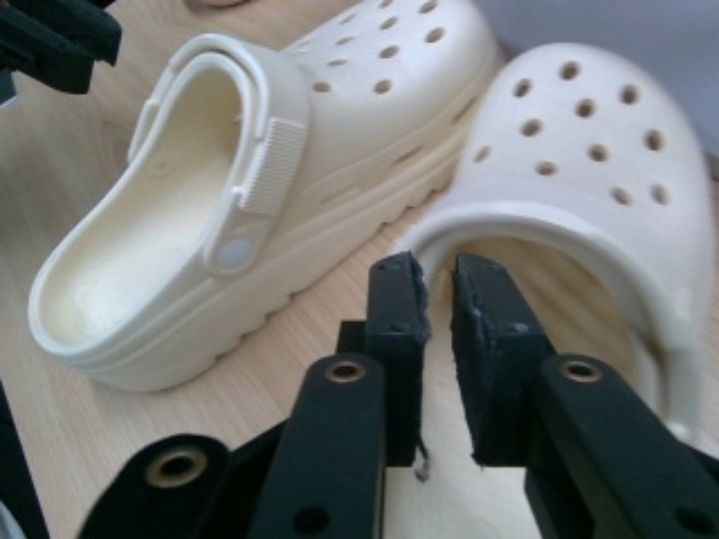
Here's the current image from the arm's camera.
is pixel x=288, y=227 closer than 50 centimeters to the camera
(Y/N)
Y
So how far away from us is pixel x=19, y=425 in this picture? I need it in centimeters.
26.7 centimeters
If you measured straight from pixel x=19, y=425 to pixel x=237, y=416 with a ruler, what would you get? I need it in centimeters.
12.7 centimeters
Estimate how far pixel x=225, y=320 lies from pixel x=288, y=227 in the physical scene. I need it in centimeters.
5.2 centimeters
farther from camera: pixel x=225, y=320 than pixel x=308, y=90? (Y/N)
Y
